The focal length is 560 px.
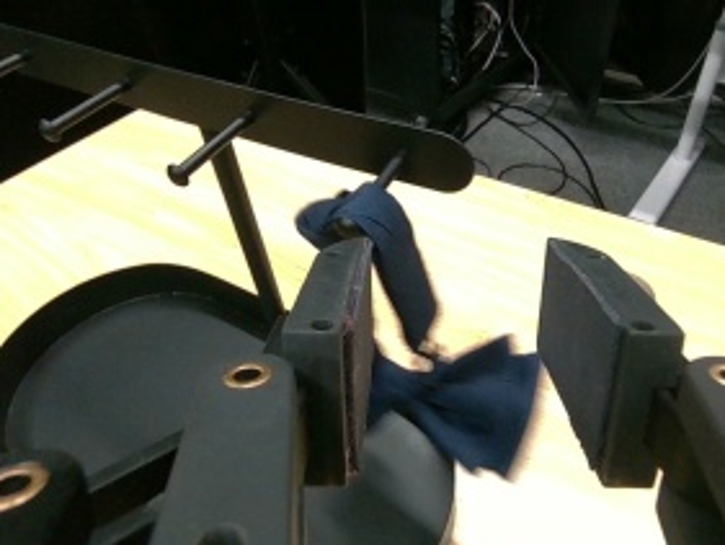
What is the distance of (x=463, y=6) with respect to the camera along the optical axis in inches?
63.51

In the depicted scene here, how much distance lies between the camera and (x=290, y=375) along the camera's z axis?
72mm

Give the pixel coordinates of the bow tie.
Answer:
(460, 404)

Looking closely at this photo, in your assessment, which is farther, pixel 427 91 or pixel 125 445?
pixel 427 91

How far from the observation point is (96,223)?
50.1cm

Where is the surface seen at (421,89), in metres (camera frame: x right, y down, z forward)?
(0.173, -0.525, 1.590)

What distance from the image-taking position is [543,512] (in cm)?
27.2

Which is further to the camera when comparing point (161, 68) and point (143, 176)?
point (143, 176)

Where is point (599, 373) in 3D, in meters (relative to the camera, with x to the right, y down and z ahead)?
(0.034, 0.014, 0.078)

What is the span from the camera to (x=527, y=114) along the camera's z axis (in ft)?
5.761

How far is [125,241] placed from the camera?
47.8 centimetres

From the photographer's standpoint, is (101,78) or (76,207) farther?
(76,207)

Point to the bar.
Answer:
(256,112)

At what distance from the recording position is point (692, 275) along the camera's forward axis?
0.371 meters

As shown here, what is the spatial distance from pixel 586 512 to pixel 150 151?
509 millimetres

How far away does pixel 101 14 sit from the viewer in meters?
1.083

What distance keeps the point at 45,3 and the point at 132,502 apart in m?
1.163

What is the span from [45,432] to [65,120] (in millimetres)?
207

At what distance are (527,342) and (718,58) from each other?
4.265ft
